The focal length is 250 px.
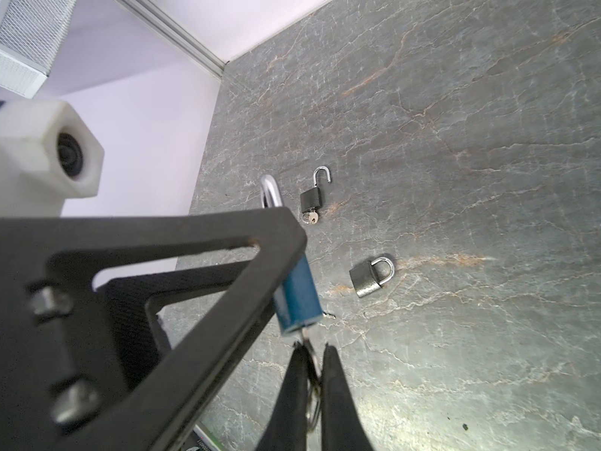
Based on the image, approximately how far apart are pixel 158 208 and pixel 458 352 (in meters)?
0.620

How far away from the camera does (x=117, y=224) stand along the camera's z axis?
0.071 metres

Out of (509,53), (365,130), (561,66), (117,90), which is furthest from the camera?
(117,90)

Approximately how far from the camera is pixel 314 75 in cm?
43.0

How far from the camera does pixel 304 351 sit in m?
0.089

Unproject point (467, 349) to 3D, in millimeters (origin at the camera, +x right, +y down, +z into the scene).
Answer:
(148, 102, 220)

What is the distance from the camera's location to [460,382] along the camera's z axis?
219mm

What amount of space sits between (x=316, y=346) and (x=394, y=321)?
10.8 cm

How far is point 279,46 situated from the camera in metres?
0.520

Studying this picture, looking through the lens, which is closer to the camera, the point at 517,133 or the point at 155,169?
the point at 517,133

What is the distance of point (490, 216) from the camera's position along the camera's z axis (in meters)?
0.227

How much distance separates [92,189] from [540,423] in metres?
0.322

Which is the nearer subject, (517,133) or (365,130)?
(517,133)

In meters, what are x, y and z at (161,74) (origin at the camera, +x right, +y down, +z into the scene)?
(-0.333, -0.341, 0.615)

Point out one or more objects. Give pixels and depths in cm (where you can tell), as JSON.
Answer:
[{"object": "silver key", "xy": [304, 337]}, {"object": "shut grey padlock", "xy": [371, 279], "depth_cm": 27.7}]

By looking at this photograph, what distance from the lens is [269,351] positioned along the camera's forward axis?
368 mm

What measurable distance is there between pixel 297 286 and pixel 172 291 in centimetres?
6.3

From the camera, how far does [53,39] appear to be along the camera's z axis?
367 mm
